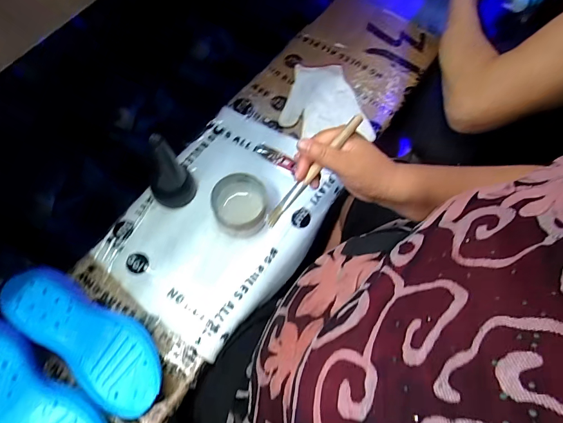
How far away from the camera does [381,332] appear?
0.818 feet

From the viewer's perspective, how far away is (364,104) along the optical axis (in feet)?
2.352

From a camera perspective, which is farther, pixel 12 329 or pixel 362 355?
pixel 12 329

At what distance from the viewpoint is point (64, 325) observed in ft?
1.624

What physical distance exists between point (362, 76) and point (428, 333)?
60.9 cm

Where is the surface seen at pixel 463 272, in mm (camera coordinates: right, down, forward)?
(119, 40, 252)

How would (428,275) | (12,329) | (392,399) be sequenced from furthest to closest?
1. (12,329)
2. (428,275)
3. (392,399)

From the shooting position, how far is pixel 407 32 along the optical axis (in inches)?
32.20

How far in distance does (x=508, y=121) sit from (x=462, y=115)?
65mm

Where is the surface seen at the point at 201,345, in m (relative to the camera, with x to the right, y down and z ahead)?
(-0.110, 0.185, 0.534)

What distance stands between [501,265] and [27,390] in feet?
1.671

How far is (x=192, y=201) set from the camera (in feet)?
2.012

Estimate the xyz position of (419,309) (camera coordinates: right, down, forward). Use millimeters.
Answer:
(88, 63, 246)

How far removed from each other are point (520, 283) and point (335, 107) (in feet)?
1.753

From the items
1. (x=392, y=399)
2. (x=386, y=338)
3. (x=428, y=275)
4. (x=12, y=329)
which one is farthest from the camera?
(x=12, y=329)

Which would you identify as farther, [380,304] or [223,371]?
[223,371]

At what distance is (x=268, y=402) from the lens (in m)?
0.374

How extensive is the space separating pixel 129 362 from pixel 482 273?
1.411ft

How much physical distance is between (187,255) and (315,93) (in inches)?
14.56

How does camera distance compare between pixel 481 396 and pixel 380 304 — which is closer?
pixel 481 396

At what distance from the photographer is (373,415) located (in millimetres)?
211

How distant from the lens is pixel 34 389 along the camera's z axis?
1.474 ft

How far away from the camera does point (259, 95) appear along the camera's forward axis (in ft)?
2.331
